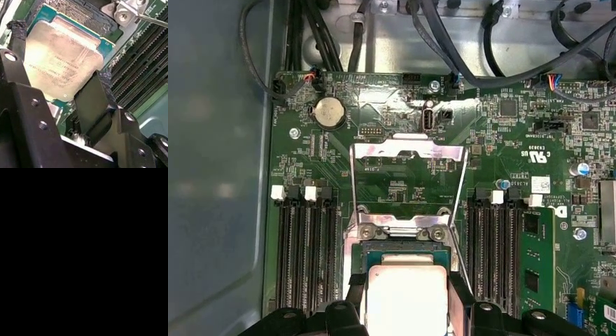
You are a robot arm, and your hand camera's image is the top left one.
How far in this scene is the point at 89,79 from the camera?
15.5cm

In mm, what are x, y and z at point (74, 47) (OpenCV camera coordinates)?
(-5, -19, 140)

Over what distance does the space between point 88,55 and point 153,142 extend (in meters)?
0.054

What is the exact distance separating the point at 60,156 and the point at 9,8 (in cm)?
11.5

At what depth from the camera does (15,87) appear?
0.085 meters

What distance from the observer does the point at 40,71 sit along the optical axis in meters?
0.145

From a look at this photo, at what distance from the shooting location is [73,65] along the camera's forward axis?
146 mm

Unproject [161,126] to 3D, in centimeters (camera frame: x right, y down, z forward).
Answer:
(5.3, 3.0, 19.9)

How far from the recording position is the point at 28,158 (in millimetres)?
65

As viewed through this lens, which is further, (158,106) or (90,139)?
(158,106)

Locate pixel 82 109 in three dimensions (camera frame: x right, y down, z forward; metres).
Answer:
(-0.001, 0.014, 0.149)

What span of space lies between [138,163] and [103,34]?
98 millimetres

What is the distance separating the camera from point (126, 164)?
3.49 inches

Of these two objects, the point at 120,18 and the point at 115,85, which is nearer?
the point at 120,18

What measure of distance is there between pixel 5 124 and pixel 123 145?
43 mm

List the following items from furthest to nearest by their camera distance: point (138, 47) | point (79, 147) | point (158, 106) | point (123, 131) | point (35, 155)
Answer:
point (158, 106) → point (138, 47) → point (123, 131) → point (79, 147) → point (35, 155)

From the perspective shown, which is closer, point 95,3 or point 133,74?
point 95,3

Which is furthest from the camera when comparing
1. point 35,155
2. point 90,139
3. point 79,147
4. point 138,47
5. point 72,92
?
point 138,47

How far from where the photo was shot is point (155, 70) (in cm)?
19.0

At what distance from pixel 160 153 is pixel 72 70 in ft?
0.198

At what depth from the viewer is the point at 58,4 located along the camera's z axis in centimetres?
15.7

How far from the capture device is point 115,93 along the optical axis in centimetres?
20.1
